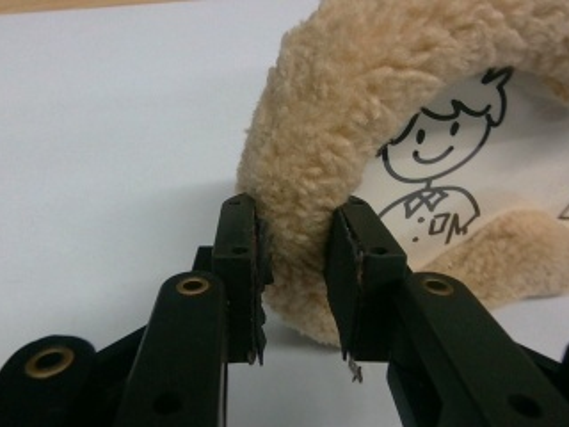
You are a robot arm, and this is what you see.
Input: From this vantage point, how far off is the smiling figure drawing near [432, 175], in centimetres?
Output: 12.9 cm.
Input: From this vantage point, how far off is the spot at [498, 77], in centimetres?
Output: 10.5 cm.
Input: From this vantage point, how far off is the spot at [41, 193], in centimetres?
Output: 18.5 cm.
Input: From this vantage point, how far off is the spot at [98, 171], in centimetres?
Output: 19.8 cm.
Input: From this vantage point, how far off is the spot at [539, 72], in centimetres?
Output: 10.1 cm.
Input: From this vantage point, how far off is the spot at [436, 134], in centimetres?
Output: 11.6 cm.
